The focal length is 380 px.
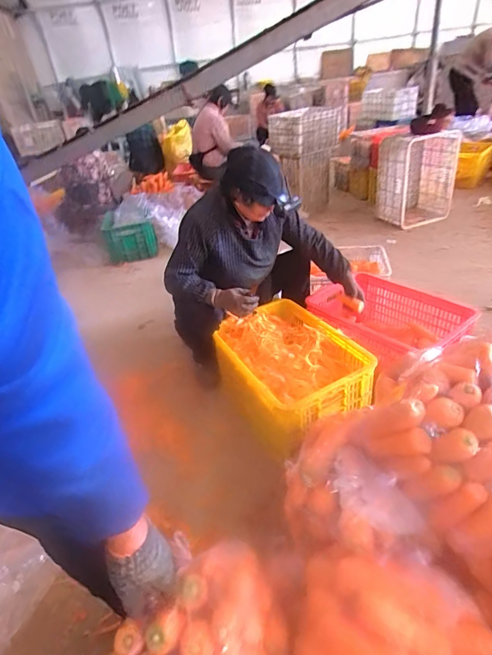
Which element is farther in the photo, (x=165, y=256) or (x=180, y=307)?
(x=165, y=256)

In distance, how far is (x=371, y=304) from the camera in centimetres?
162.7

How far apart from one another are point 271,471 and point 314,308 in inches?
24.41

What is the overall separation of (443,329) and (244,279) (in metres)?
0.77

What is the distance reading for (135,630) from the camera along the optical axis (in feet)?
1.79

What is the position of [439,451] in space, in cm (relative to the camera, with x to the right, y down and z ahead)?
(27.8, 17.7, 54.2)

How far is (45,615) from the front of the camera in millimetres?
943

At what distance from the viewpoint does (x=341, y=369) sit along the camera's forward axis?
123.6cm

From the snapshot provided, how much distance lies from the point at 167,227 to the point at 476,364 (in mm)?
2541

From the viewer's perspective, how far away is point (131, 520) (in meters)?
0.46

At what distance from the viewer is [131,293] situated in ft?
8.49

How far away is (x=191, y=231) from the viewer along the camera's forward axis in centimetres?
128.6

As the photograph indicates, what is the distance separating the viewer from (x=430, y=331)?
145.0 cm

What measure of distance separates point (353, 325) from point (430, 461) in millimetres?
810

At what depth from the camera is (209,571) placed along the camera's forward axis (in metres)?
0.59

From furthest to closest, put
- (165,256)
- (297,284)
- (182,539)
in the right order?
1. (165,256)
2. (297,284)
3. (182,539)

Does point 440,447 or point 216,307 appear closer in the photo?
point 440,447

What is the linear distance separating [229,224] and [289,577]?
1.06 m

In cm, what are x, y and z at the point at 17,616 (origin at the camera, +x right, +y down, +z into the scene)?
(-55.9, 70.9, 92.4)

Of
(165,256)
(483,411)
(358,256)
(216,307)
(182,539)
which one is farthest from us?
(165,256)

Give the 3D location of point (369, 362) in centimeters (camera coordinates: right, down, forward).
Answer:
(38.5, 10.9, 117.7)

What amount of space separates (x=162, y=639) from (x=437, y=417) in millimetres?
492

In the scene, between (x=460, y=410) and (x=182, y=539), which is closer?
(x=460, y=410)
